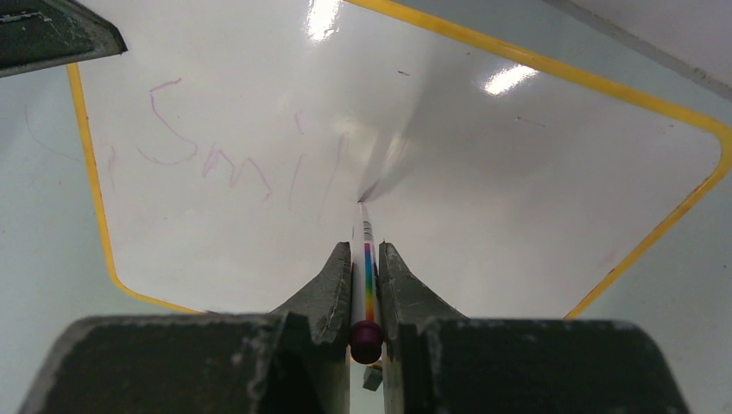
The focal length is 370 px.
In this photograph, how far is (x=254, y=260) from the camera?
273 millimetres

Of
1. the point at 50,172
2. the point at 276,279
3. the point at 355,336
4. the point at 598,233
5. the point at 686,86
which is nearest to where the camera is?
the point at 355,336

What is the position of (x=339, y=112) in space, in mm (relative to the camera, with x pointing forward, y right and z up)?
(197, -16, 51)

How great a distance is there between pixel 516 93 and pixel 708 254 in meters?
0.391

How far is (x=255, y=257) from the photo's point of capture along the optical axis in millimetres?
270

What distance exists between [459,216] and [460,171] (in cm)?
3.1

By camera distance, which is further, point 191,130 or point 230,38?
point 191,130

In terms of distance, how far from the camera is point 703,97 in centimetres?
43.2

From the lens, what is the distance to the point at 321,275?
0.107 m

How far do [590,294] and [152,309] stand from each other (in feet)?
1.202

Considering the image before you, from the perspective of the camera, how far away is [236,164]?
0.738 ft

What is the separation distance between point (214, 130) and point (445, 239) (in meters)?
0.155

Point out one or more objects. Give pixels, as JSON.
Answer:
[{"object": "marker", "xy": [362, 226]}]

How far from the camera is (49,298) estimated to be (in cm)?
33.5

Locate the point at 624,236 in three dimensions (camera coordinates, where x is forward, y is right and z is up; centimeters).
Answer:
(22.1, 15.3, -1.7)

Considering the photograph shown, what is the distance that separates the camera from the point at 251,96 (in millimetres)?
198

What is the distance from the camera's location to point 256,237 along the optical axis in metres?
0.258

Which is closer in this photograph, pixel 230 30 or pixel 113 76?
pixel 230 30
